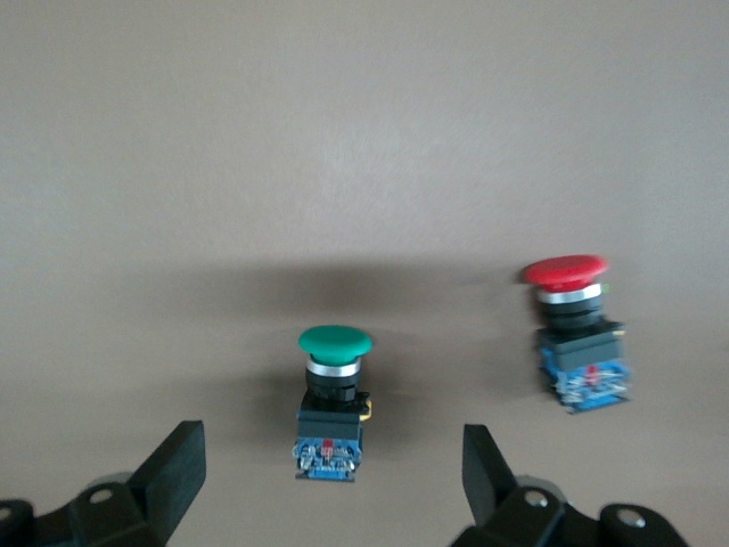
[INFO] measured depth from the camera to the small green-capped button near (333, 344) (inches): 9
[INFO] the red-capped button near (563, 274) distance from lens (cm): 22
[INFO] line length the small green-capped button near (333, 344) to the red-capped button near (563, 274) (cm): 12
